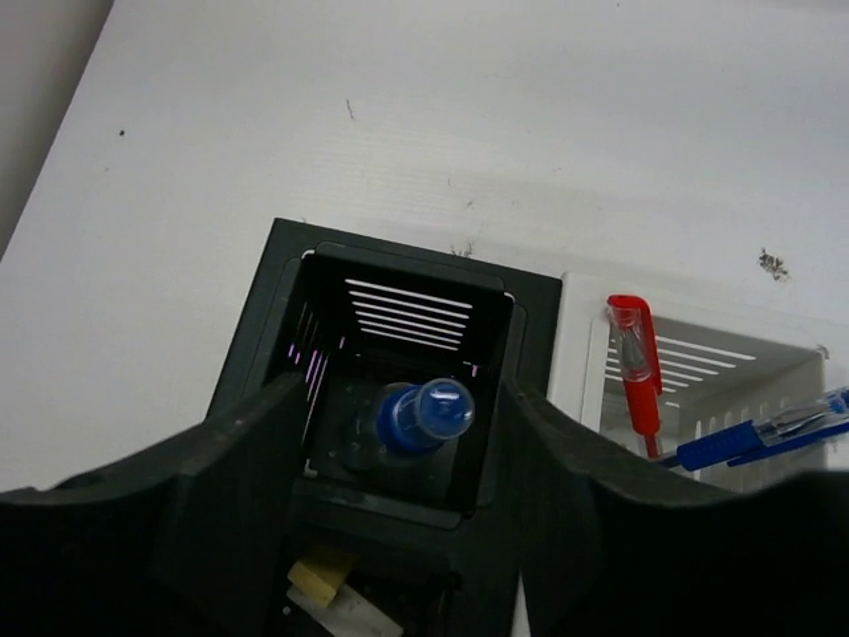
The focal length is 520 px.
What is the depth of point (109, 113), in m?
0.35
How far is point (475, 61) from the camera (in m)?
0.37
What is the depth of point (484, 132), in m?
0.35
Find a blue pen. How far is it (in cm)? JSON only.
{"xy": [800, 425], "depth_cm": 16.6}
